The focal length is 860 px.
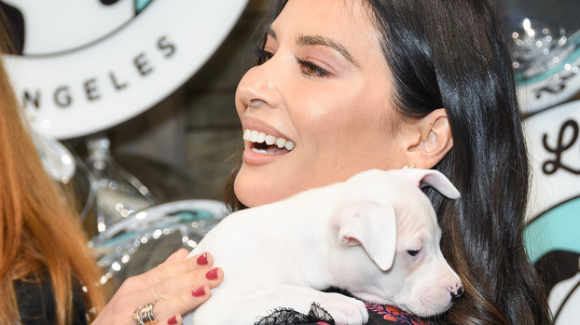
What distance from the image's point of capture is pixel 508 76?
1176mm

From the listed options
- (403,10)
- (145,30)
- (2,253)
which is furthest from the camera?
(145,30)

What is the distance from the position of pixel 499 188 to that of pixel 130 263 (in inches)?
26.8

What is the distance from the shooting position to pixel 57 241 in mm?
1567

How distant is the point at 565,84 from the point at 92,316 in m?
0.94

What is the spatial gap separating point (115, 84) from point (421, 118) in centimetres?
84

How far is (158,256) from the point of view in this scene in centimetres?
148

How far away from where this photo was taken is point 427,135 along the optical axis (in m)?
1.14

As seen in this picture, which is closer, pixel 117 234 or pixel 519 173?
pixel 519 173

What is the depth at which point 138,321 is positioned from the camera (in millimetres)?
1073

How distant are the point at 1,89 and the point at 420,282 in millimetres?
978

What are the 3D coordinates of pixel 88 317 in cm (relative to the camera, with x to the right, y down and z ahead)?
(-36, 28, 155)

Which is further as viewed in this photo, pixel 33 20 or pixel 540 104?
pixel 33 20

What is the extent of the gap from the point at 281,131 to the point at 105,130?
80 centimetres

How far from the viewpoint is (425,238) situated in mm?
965

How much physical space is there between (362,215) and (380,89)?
9.5 inches

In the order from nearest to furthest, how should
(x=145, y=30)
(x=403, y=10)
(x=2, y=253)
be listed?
1. (x=403, y=10)
2. (x=2, y=253)
3. (x=145, y=30)

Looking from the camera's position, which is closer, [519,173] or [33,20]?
[519,173]

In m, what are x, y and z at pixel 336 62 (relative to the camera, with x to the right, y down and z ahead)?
(0.06, -0.12, 1.08)

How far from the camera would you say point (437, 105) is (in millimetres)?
1131

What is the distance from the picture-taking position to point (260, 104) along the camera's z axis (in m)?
1.11

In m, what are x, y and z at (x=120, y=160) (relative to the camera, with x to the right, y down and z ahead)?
(-0.43, 0.00, 2.21)

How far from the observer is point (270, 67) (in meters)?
1.11
